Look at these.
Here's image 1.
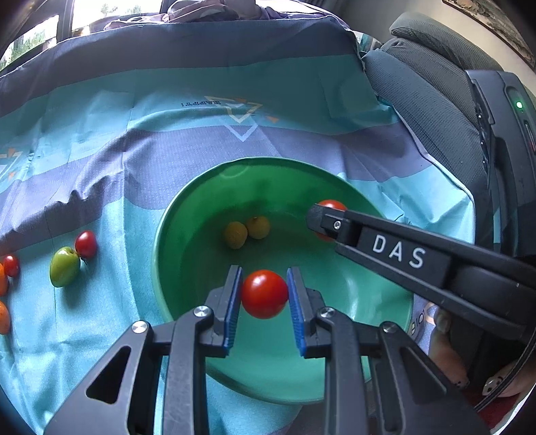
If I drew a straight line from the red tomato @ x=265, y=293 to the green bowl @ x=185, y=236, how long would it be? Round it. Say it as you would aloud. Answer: Nine centimetres.
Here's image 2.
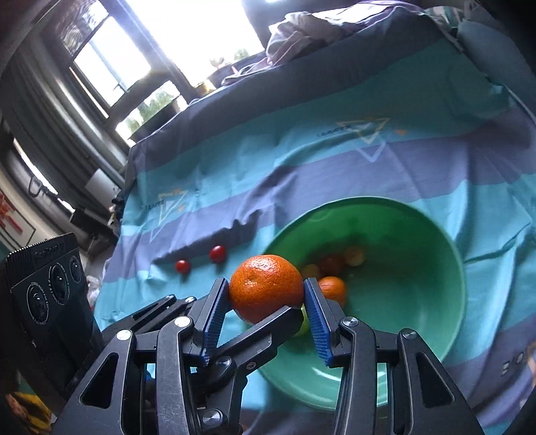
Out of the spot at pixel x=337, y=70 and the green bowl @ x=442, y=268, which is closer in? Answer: The green bowl @ x=442, y=268.
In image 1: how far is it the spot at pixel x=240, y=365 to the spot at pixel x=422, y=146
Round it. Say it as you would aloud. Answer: Sixty-one centimetres.
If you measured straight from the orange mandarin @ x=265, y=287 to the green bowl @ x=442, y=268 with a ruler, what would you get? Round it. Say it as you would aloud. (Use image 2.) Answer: Sixteen centimetres.
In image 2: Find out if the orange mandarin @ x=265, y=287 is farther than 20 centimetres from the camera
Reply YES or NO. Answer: NO.
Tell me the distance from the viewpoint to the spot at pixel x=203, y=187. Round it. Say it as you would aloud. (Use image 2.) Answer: Fifty-four centimetres.
